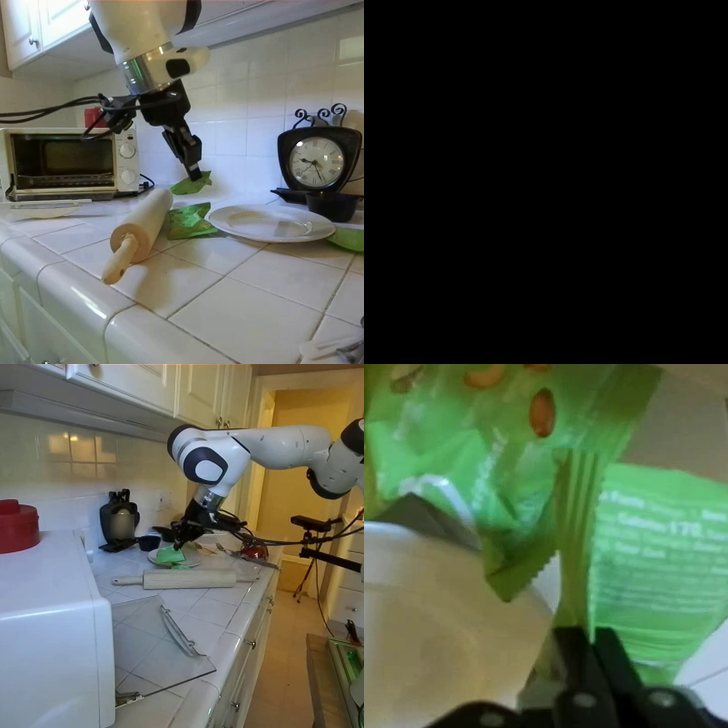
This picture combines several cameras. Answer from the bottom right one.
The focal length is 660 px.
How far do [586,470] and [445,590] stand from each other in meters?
0.12

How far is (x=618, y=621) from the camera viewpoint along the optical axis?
16.1 centimetres

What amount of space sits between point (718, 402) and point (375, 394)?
4.98 inches

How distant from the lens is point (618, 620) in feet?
0.53

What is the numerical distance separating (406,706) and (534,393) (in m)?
0.18

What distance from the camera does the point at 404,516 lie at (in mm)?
223

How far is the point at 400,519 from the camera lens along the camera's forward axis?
22.3cm

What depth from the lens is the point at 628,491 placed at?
0.484 feet

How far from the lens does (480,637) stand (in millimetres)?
279

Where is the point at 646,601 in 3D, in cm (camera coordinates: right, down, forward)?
(2.3, 1.3, 16.0)

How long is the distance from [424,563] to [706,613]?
0.10 meters

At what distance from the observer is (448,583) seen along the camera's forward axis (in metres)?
0.25

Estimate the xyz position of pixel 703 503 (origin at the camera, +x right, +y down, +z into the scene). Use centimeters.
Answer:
(3.5, -0.9, 15.6)

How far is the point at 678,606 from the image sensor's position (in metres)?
0.17

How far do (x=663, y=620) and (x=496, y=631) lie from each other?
0.12 m

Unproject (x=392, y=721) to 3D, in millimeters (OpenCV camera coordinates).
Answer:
(-75, 86, 314)

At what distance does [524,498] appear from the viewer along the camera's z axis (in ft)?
0.68

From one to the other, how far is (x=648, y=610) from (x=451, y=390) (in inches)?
3.28
